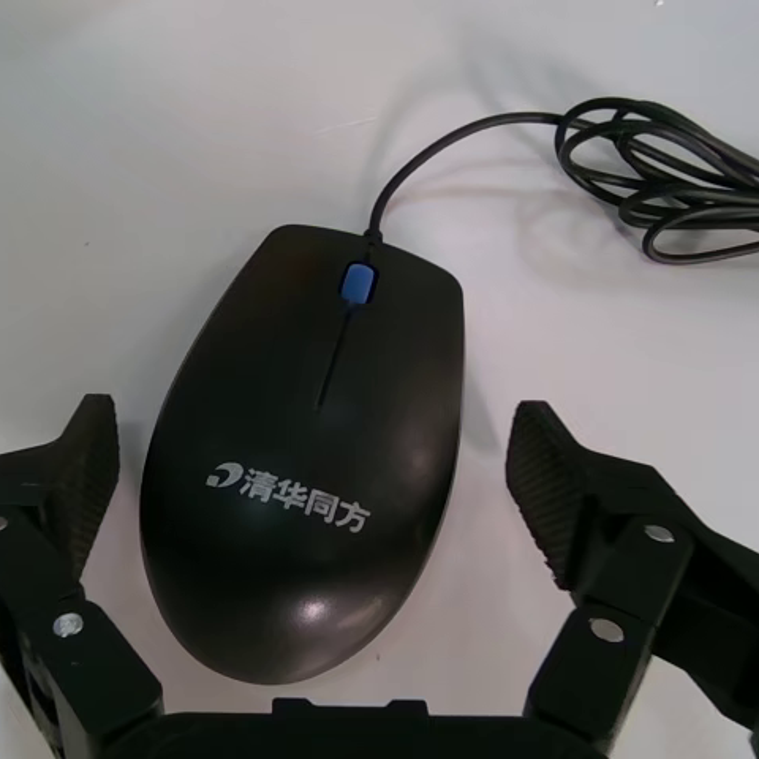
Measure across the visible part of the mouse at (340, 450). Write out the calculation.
Real size ≈ 6.2 cm
Edges: (168, 391), (449, 488)
Size in pixels = √((449 − 168)² + (488 − 391)²) = 297 px
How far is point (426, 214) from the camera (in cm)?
22.2
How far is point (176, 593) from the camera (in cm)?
13.0
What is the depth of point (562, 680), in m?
0.076
